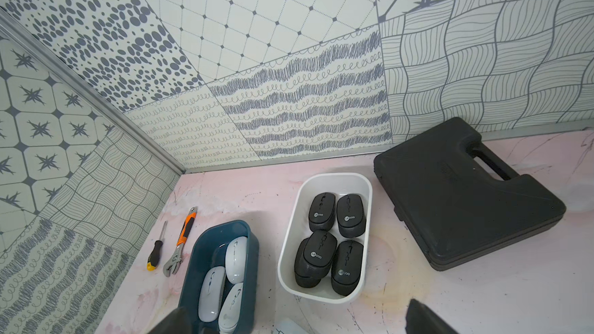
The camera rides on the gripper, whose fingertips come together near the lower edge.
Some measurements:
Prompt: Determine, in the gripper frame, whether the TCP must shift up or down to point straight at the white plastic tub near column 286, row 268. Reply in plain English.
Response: For pointing at the white plastic tub near column 286, row 268, the required vertical shift in the gripper frame is down.

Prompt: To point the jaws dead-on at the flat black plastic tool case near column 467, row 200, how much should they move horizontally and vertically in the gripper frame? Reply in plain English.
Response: To center the flat black plastic tool case near column 467, row 200 on the tool axis, the gripper moves 27.2 centimeters right and 9.2 centimeters down.

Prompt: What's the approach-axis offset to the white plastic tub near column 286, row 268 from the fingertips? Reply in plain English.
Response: 27.5 centimeters or so.

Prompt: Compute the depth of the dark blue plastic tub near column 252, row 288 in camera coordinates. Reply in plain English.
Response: Approximately 47.9 centimeters.

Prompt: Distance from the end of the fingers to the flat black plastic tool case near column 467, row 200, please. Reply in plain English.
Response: The fingertips are 38.6 centimeters from the flat black plastic tool case near column 467, row 200.

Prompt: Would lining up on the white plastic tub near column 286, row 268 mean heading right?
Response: no

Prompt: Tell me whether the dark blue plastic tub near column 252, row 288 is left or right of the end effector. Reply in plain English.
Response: Left, that's it.

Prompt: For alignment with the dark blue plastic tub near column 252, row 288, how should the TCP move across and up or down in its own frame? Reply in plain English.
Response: The alignment correction needed for the dark blue plastic tub near column 252, row 288 in the gripper frame is 9.4 centimeters left and 30.3 centimeters down.

